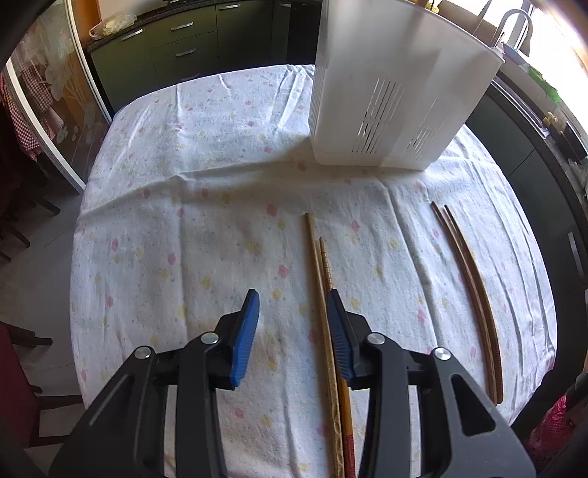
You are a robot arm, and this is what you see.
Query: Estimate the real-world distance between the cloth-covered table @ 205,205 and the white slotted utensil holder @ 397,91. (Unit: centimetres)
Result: 17.1 cm.
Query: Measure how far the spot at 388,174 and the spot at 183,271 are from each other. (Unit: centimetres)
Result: 19.8 cm.
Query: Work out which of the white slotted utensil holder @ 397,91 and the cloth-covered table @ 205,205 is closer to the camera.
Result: The white slotted utensil holder.
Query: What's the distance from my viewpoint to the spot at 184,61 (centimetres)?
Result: 106.0 cm.
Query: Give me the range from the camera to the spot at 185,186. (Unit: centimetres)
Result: 17.9 cm.
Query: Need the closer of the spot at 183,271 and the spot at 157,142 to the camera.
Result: The spot at 183,271.
